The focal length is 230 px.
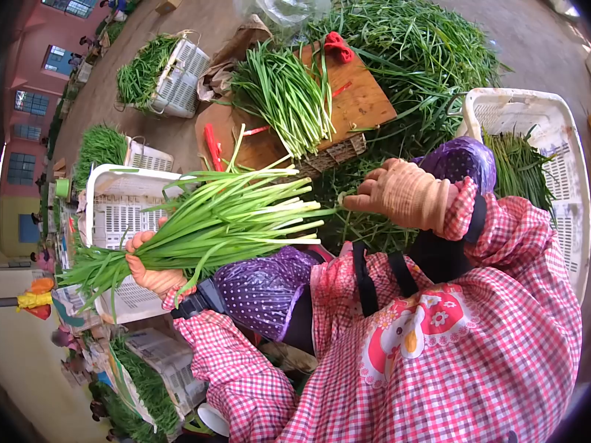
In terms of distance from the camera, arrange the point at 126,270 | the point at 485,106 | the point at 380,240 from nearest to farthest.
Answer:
the point at 126,270
the point at 485,106
the point at 380,240

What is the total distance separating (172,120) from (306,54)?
1.04m

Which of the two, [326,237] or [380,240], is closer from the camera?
[380,240]

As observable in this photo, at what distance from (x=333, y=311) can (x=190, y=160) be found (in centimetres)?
110.3

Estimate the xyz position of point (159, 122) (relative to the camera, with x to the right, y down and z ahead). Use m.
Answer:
(-0.943, -0.674, 1.256)

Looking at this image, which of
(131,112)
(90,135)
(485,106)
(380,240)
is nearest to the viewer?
(485,106)

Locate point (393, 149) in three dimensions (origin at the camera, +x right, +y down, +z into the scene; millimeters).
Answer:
(335, -242, 694)

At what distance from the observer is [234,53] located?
0.92 metres

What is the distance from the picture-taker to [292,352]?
30.08 inches

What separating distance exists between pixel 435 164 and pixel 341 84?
341 mm

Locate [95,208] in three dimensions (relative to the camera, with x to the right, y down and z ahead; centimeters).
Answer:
(-78.4, -3.8, 63.2)

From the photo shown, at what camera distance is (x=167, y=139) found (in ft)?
3.98

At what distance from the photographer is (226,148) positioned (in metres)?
0.67

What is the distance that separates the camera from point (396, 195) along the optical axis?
10.26 inches

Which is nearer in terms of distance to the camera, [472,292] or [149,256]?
[472,292]

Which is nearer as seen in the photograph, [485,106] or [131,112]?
[485,106]

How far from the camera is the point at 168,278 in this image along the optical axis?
1.087 ft

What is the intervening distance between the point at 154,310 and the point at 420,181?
30.51 inches

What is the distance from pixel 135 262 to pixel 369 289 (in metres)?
0.41

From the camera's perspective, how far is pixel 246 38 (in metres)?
0.81

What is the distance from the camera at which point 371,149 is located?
0.73 metres

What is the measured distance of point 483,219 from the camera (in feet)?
0.67

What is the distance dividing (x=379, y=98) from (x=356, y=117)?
0.09 metres
